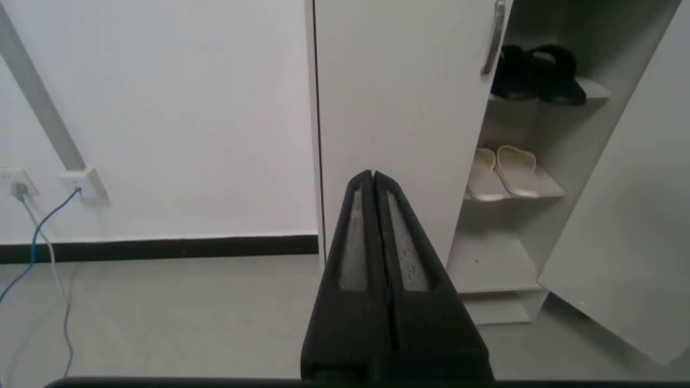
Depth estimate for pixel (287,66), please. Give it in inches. ~26.2 inches
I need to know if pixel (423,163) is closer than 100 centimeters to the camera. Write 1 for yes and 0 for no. 1
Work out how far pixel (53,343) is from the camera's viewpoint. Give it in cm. ~76.9 centimeters
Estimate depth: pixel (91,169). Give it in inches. ~30.0 inches
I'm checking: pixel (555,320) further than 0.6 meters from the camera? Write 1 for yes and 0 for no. 1
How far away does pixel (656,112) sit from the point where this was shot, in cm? ~47.0 centimeters
